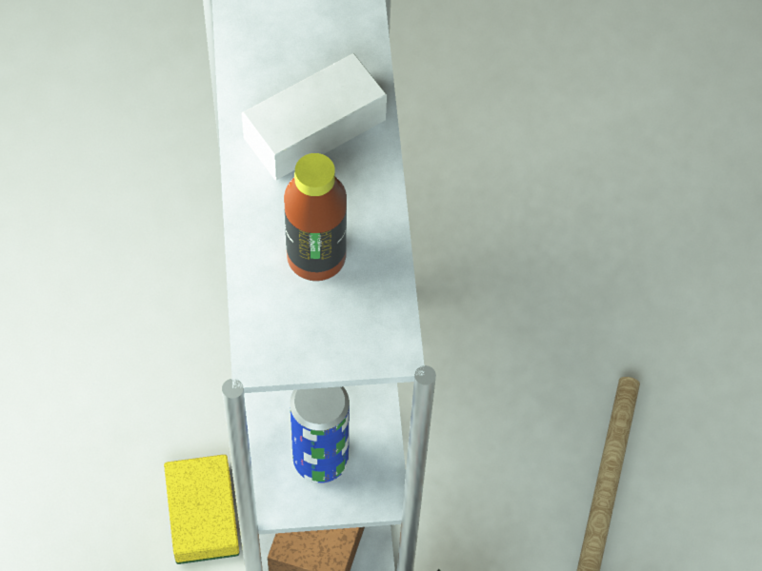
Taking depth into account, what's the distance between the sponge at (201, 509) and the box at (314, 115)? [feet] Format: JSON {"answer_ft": 2.2}
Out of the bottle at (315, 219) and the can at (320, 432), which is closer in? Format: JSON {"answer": "bottle"}
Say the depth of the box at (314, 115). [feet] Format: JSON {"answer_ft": 5.0}
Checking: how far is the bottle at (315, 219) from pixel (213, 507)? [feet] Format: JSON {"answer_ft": 2.4}
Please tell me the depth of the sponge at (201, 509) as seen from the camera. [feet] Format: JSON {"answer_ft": 6.7}
